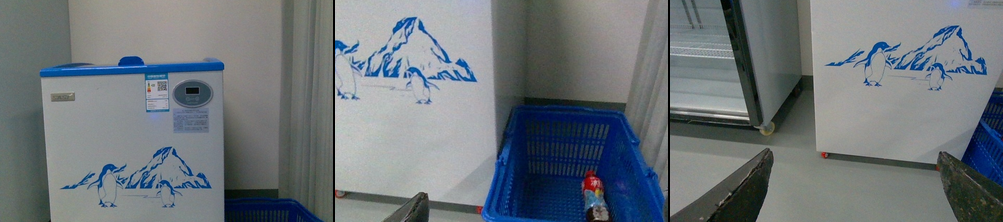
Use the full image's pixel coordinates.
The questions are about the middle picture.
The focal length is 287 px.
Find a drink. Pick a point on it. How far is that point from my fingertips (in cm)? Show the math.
Where the fingertips would meet: at (542, 204), depth ≈ 10.0 cm
Drink: at (595, 197), depth ≈ 78.2 cm
Ahead = object depth - fingertip depth = 78.2 - 10.0 = 68.2 cm
Right of the fingertips ≈ 19.9 cm
Down from the fingertips ≈ 13.4 cm
Total distance = √(ahead² + right² + down²) = √(68.2² + 19.9² + 13.4²) = 72.3 cm
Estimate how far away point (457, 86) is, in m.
0.59
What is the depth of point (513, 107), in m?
0.84
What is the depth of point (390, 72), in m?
0.58
